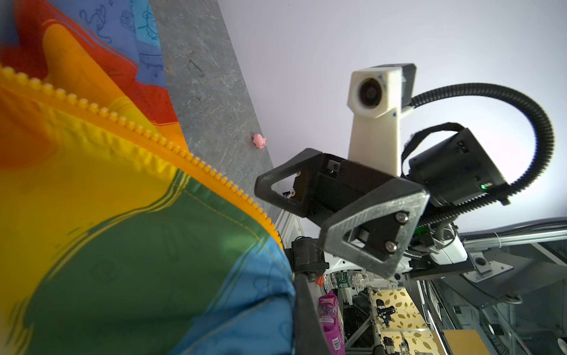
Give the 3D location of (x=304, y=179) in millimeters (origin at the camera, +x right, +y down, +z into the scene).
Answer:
(17, 4, 185)

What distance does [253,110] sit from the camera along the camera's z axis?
25.53 inches

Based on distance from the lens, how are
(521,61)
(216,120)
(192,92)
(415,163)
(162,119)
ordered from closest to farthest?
(415,163)
(162,119)
(192,92)
(216,120)
(521,61)

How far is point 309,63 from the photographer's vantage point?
2.042 ft

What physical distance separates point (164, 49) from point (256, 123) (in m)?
0.326

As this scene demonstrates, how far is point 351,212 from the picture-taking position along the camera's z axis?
93 millimetres

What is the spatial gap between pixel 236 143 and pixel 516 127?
2.573 feet

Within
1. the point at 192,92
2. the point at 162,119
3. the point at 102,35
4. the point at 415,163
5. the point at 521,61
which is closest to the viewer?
the point at 415,163

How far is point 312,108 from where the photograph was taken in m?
0.658

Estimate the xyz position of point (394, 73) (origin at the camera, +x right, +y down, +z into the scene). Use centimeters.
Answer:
(6.8, -6.0, 12.7)

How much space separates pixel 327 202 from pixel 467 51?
67.1cm

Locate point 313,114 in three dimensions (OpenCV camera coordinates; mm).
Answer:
(90, -187, 663)

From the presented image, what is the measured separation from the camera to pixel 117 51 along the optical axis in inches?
8.71

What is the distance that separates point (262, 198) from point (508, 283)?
2.605 feet

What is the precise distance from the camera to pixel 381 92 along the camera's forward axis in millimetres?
134

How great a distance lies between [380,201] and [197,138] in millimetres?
356

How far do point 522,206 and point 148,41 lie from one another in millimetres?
1023

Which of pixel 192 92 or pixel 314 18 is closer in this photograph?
pixel 192 92

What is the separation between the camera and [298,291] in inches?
3.03

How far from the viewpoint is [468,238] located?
667 mm

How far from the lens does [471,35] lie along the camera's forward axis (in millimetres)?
528

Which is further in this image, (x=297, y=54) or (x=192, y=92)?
(x=297, y=54)

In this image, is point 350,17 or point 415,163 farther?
point 350,17
